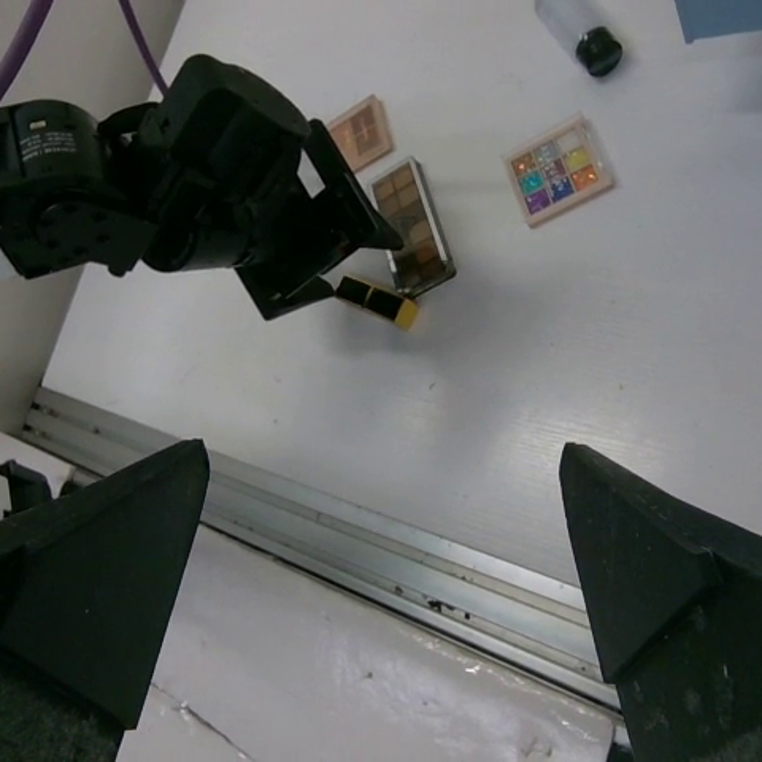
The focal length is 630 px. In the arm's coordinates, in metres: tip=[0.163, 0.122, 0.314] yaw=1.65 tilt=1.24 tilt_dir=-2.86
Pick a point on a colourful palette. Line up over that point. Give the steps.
Colourful palette: pixel (558, 170)
Where the gripper would land: (640, 532)
Offset right in the image ≈ -0.030 m
Offset up in the image ≈ 0.277 m
Image right, in the arm's axes = (cos(yaw), sin(yaw)) = (cos(1.65), sin(1.65)) = (-0.079, 0.997)
Image up, in the arm's axes = (-sin(yaw), cos(yaw)) = (-0.997, -0.079)
Move = offset right × image right + offset up × image up = -0.030 × (-0.079, 0.997) + 0.277 × (-0.997, -0.079) = (-0.274, -0.052) m
Target = tip + move = (0.163, 0.122) + (-0.274, -0.052) = (-0.111, 0.070) m
Length of the move = √((-0.274)² + (-0.052)²) = 0.279 m
Lined up before moving (within 0.02 m)? 0.279 ≥ 0.02, so no
